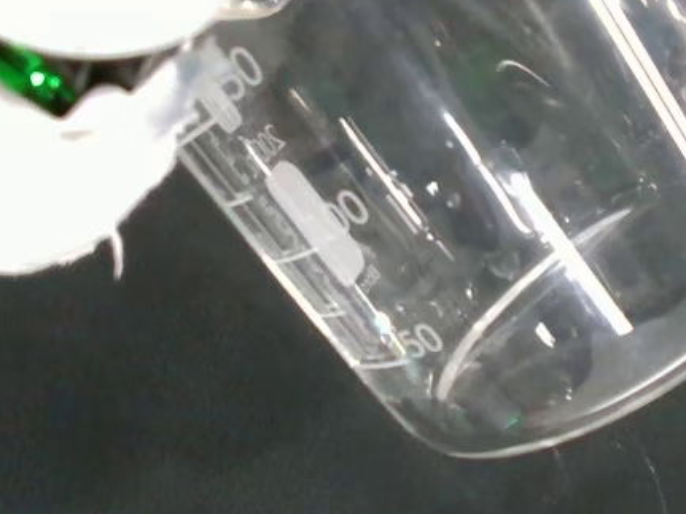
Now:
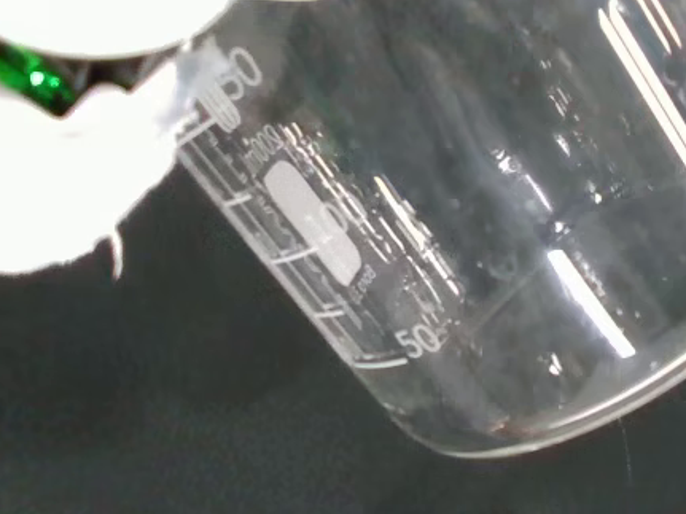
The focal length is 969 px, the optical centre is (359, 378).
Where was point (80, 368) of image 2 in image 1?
[71, 427]
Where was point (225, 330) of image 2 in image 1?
[223, 383]
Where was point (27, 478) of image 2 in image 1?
out of view
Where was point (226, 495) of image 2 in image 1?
out of view
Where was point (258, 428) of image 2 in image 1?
[261, 487]
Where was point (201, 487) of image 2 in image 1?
out of view
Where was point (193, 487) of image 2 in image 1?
out of view
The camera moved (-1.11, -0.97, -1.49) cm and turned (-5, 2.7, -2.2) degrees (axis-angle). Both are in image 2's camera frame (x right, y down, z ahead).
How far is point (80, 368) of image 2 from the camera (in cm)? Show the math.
Match in image 1: (71, 427)
Lens distortion: small
Corrected for the turn = (71, 427) rotated by (5, -2.7, 2.2) degrees = (21, 330)
Shift in x = 21 - 80 = -59 px
Pixels from centre = 21 - 359 = -338 px
Depth = (focal length · move right - pixels from centre · move ahead) / shift = (969 · (-1.11) - (-338) · (-1.49)) / (-59) = (-1075.59 - 503.62) / (-59) = -1579.21 / (-59) = 26.8 cm
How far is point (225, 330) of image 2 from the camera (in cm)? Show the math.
Match in image 1: (223, 383)
Lens distortion: small
Corrected for the turn = (223, 383) rotated by (5, -2.7, 2.2) degrees = (177, 292)
Shift in x = 177 - 225 = -48 px
Pixels from centre = 177 - 359 = -182 px
Depth = (focal length · move right - pixels from centre · move ahead) / shift = (969 · (-1.11) - (-182) · (-1.49)) / (-48) = (-1075.59 - 271.18) / (-48) = -1346.77 / (-48) = 28.1 cm
